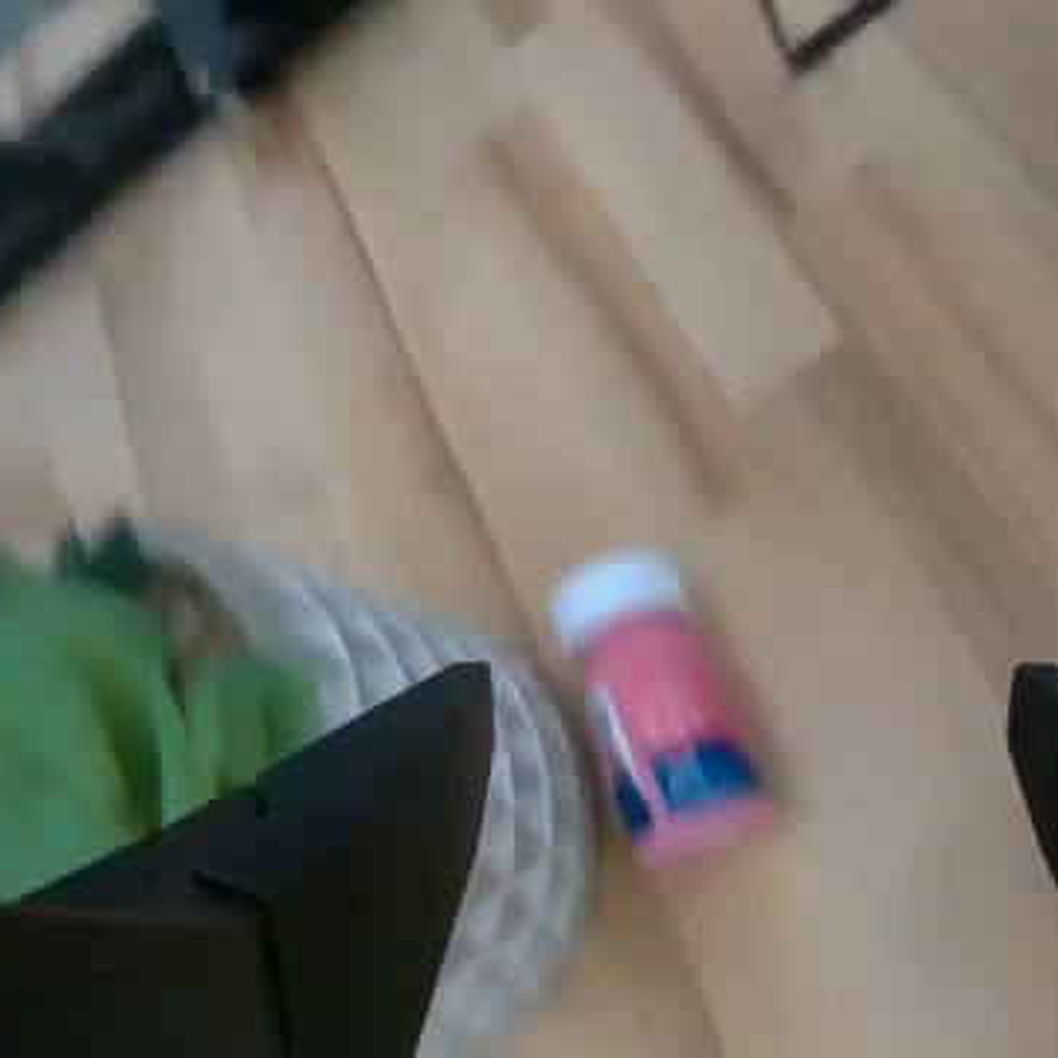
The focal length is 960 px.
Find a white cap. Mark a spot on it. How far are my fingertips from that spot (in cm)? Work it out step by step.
Where the fingertips would meet: at (764, 697), depth ≈ 10.9 cm
White cap: at (615, 595), depth ≈ 25.9 cm
Ahead = object depth - fingertip depth = 25.9 - 10.9 = 15.0 cm
Right of the fingertips ≈ -2.6 cm
Down from the fingertips ≈ -0.2 cm
Total distance = sqrt(ahead^2 + right^2 + down^2) = sqrt(15.0^2 + (-2.6)^2 + (-0.2)^2) = 15.2 cm
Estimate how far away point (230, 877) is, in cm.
6.0
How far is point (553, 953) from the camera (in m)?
0.249
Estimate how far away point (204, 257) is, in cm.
43.7
